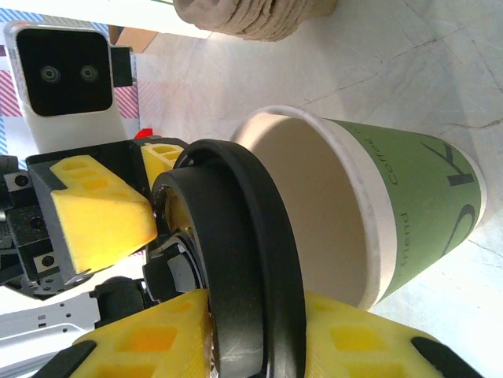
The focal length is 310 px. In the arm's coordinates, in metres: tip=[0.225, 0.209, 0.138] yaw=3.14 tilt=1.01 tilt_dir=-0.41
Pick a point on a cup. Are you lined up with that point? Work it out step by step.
Cup: pixel (381, 201)
Going straight down, the gripper lands at: (454, 236)
Offset right in the image ≈ 0.022 m, ignoring height (the point only appears left of the landing spot because of the viewpoint)
Offset up in the image ≈ 0.031 m
Image right, in the arm's axes = (cos(yaw), sin(yaw)) = (cos(3.14), sin(3.14)) = (-1.000, 0.002)
Image up, in the arm's axes = (-sin(yaw), cos(yaw)) = (-0.002, -1.000)
Move = offset right × image right + offset up × image up = 0.022 × (-1.000, 0.002) + 0.031 × (-0.002, -1.000) = (-0.022, -0.031) m
New position = tip + move = (0.225, 0.209) + (-0.022, -0.031) = (0.203, 0.178) m
Distance to move = √((-0.022)² + (-0.031)²) = 0.038 m
Lined up (within 0.02 m)? 0.038 ≥ 0.02, so no
